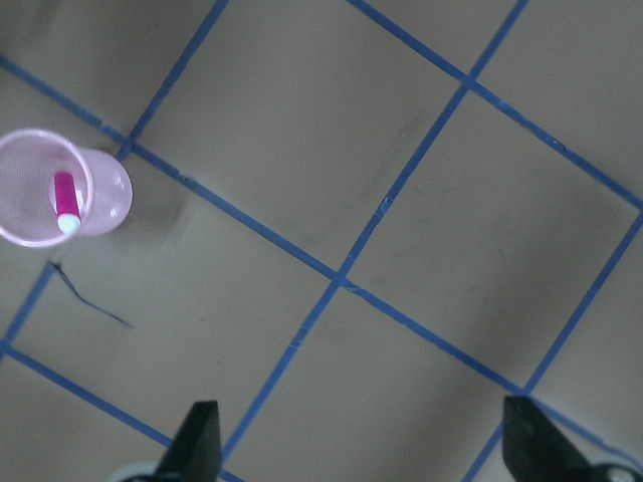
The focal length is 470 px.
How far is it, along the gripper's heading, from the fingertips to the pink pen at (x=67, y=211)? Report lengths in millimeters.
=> About 203mm, forward only.
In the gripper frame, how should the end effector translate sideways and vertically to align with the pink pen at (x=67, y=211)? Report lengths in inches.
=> The gripper should go 8.2in left and 2.3in up.
